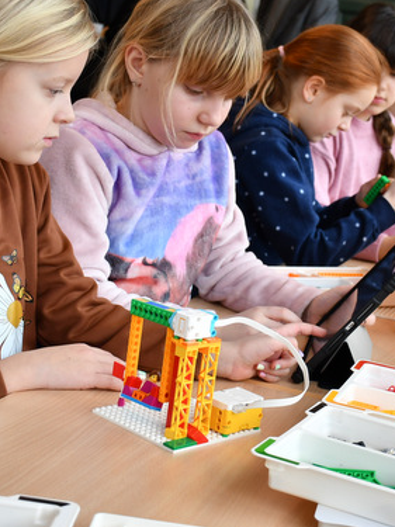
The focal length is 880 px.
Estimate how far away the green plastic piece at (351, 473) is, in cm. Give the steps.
Edge pixels: (314, 465), (377, 476)
True span ≈ 6.1 cm
Apparent span = √((377 − 314)² + (476 − 465)²) = 64 px
Distance from the camera = focal length × true span / apparent span = 880 × 6.1 / 64 = 83.9 cm
